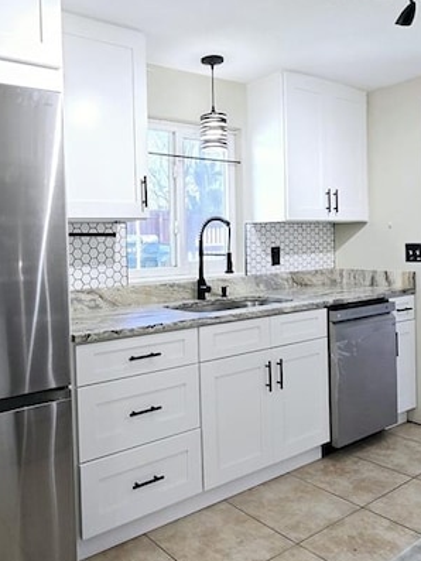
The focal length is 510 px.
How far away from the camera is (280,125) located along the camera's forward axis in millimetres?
3386

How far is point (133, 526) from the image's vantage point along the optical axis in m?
2.35

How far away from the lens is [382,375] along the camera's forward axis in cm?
339

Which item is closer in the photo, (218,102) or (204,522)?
(204,522)

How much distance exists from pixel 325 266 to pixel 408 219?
0.71m

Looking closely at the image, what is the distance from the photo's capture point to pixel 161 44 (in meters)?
2.78

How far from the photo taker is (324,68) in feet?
11.0

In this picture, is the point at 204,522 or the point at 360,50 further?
the point at 360,50

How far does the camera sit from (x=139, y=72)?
8.41ft

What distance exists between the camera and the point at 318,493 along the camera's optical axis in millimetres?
2775

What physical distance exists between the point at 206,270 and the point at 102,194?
1.16 m

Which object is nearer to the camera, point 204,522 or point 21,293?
point 21,293

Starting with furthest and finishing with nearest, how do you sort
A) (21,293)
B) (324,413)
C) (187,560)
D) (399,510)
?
(324,413), (399,510), (187,560), (21,293)

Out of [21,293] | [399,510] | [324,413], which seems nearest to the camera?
[21,293]

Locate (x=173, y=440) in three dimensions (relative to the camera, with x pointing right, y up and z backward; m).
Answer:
(-0.18, -0.72, -2.39)

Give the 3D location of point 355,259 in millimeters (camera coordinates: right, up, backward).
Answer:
(1079, 179, -4072)

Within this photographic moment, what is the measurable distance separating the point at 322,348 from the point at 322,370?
0.43ft

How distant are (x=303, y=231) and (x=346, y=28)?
1588mm

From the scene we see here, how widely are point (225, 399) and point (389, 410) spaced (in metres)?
1.36

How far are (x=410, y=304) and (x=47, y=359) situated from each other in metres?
2.68

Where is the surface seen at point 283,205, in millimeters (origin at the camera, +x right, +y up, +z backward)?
(456, 499, -3399)

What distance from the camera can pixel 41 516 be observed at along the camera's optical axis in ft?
5.99

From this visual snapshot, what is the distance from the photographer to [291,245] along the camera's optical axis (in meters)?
3.92
